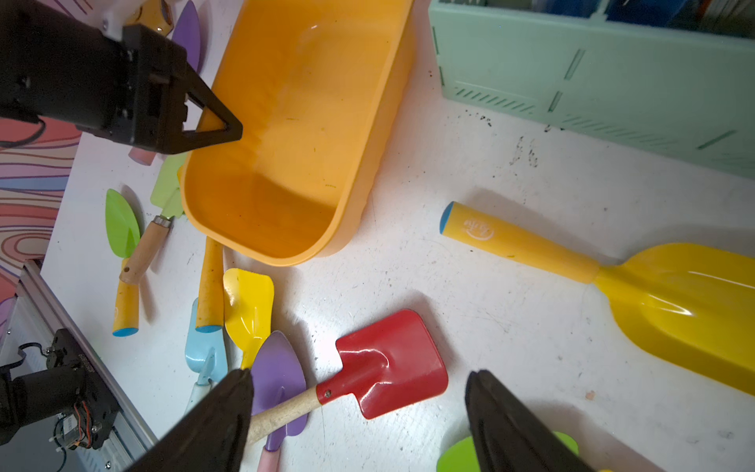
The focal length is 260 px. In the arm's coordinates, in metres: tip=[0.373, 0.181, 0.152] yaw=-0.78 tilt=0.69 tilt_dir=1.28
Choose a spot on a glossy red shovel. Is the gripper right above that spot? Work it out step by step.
Glossy red shovel: at (388, 364)
Spot straight below the gripper: (423, 325)
Offset right in the picture ≈ -0.032 m
Offset up in the picture ≈ -0.034 m
Picture right, in the arm's axes = (cos(yaw), sin(yaw)) = (cos(-0.78), sin(-0.78)) = (0.711, -0.703)
Picture up, in the arm's axes = (-sin(yaw), cos(yaw)) = (0.703, 0.711)
Move = offset right × picture right + offset up × picture up = -0.032 × (0.711, -0.703) + (-0.034) × (0.703, 0.711) = (-0.047, -0.002) m
New position = tip + move = (0.373, 0.181) + (-0.047, -0.002) = (0.326, 0.179) m
Distance to move = √((-0.047)² + (-0.002)²) = 0.047 m
Lined up (within 0.02 m)? 0.047 ≥ 0.02, so no
